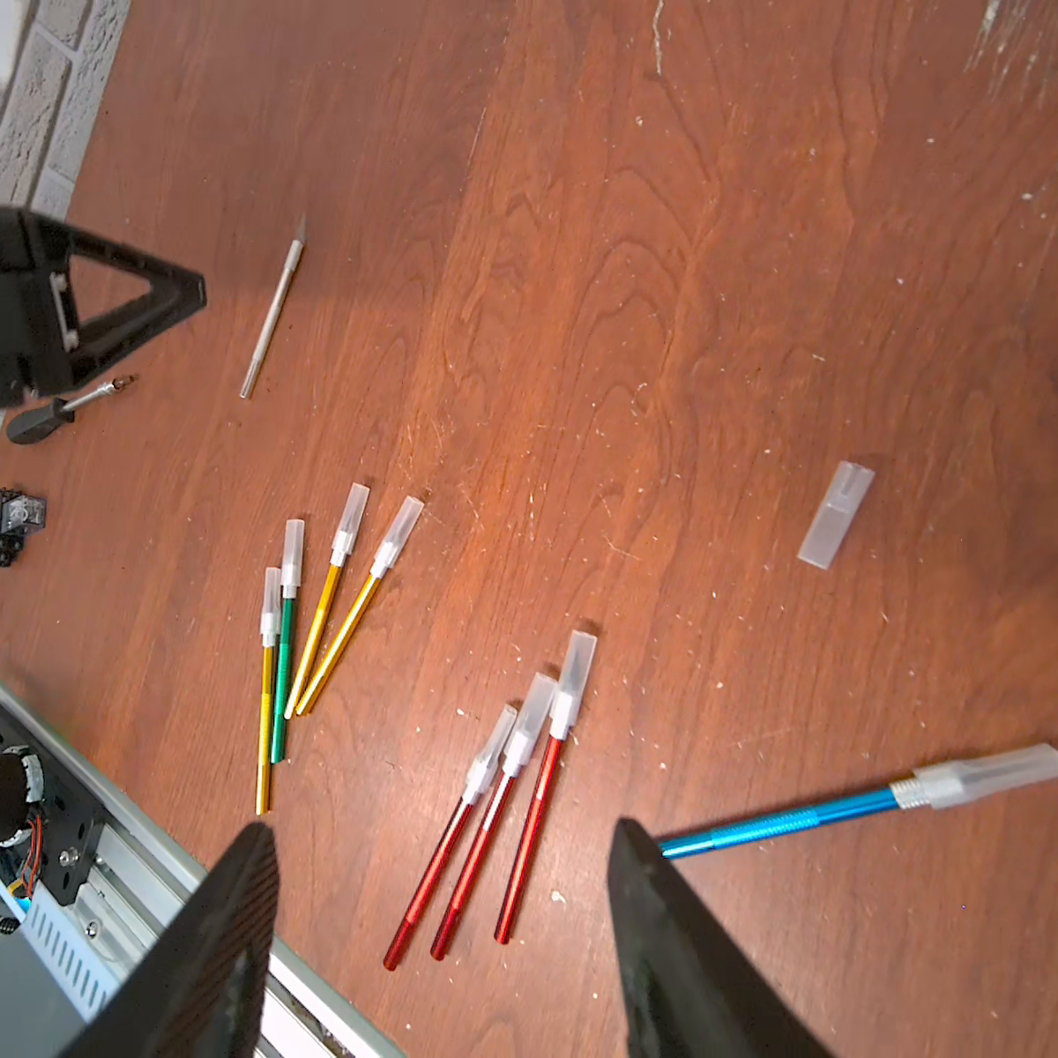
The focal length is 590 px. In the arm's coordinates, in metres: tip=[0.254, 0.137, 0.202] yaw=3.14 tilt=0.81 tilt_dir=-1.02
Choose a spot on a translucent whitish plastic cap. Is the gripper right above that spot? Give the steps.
Translucent whitish plastic cap: pixel (411, 504)
Where the gripper would land: (662, 727)
Error right in the image ≈ -0.128 m
Error up in the image ≈ 0.106 m
Image right, in the arm's axes = (cos(yaw), sin(yaw)) = (cos(3.14), sin(3.14)) = (-1.000, 0.002)
Image up, in the arm's axes = (-sin(yaw), cos(yaw)) = (-0.002, -1.000)
Move = error right * image right + error up * image up = -0.128 * (-1.000, 0.002) + 0.106 * (-0.002, -1.000) = (0.128, -0.106) m
Target = tip + move = (0.254, 0.137) + (0.128, -0.106) = (0.382, 0.031) m
Length of the move = sqrt(0.128^2 + (-0.106)^2) = 0.166 m
Lined up (within 0.02 m)? 0.166 >= 0.02, so no
